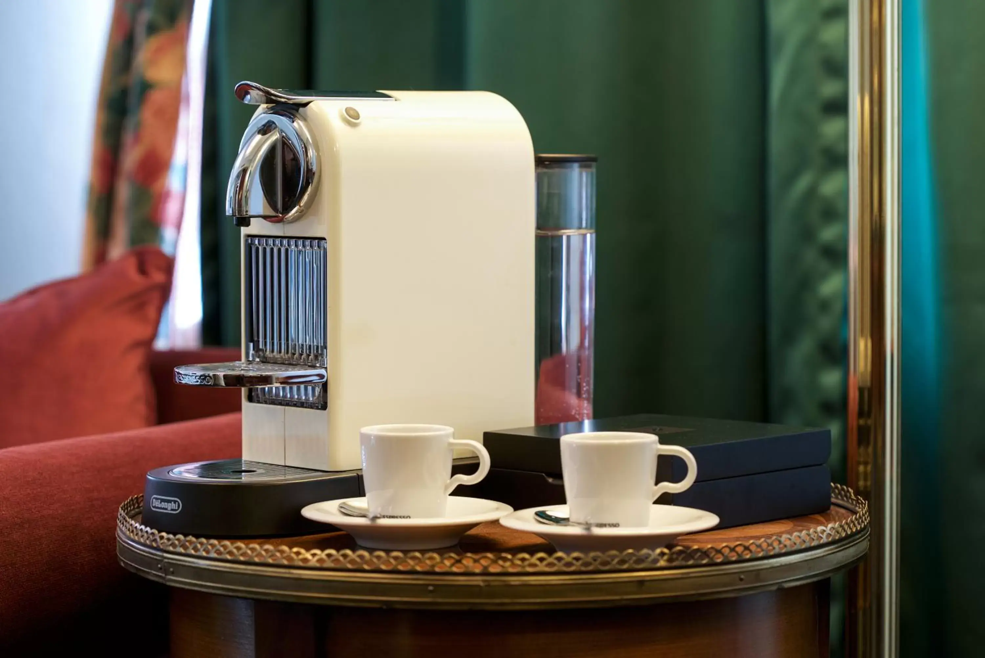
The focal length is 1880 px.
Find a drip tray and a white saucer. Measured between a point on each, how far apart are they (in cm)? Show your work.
Drip tray: at (240, 498), depth ≈ 122.3 cm
White saucer: at (410, 527), depth ≈ 116.5 cm
Offset across the image ≈ 11.3 cm
Depth offset = 122.3 − 116.5 = 5.8 cm
Straight-line distance = √(offset across the image² + depth offset²) = √(11.3² + 5.8²) = 12.7 cm
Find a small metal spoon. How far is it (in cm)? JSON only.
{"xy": [363, 511], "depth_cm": 121.4}
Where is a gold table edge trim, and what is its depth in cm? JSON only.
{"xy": [494, 567], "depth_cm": 113.2}
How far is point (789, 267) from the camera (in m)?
1.703
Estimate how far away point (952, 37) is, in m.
1.606
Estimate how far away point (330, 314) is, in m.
1.294
